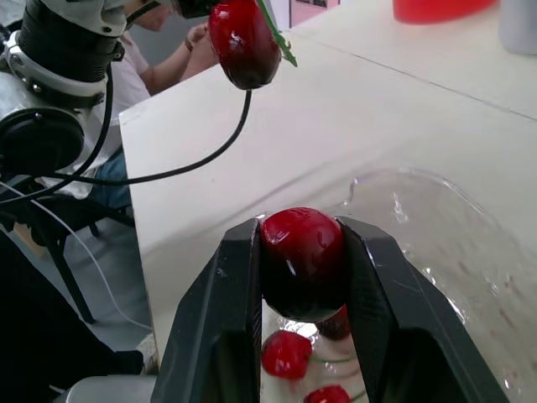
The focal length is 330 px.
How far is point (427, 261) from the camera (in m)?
0.23
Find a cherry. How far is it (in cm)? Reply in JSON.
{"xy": [286, 352], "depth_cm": 19.9}
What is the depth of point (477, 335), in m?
0.19
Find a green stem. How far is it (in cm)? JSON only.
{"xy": [284, 45], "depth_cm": 11.0}
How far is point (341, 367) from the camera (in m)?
0.20
